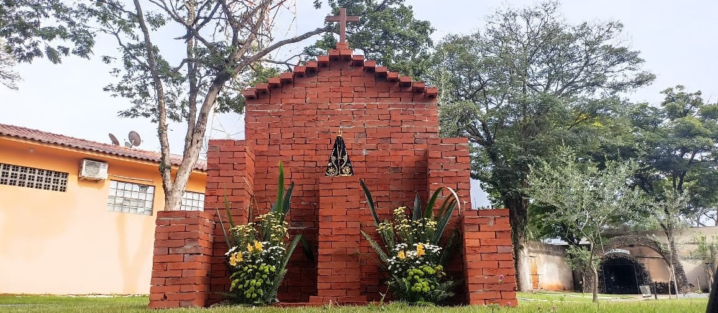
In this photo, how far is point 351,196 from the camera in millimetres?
6496

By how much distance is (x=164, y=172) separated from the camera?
14.2m

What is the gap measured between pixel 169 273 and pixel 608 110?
2081cm

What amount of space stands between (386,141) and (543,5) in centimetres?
1922

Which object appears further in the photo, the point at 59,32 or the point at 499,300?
the point at 59,32

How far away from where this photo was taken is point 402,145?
745 centimetres

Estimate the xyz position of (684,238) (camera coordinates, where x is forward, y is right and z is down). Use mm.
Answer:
(25203, 15241, 3865)

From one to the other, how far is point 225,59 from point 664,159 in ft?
68.7

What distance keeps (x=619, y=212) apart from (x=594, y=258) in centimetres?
261

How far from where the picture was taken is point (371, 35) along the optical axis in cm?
1764

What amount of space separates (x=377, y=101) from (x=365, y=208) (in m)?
1.67

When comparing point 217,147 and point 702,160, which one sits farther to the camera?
point 702,160

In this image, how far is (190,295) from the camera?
5.98 meters

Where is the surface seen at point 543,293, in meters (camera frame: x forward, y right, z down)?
(22.61, 7.73, 5.76)

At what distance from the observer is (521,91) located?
22000mm

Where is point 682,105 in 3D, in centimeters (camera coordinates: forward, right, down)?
(2686, 1612, -257)

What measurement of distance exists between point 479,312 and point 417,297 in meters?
1.10

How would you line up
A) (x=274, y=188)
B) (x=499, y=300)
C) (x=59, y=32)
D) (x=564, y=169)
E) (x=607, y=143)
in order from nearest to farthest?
1. (x=499, y=300)
2. (x=274, y=188)
3. (x=59, y=32)
4. (x=564, y=169)
5. (x=607, y=143)

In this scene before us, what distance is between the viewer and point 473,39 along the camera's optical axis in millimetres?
23578

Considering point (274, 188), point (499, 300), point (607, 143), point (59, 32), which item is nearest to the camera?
point (499, 300)

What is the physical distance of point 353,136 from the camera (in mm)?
7555

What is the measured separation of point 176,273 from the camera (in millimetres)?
6016

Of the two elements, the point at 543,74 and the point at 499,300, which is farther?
the point at 543,74
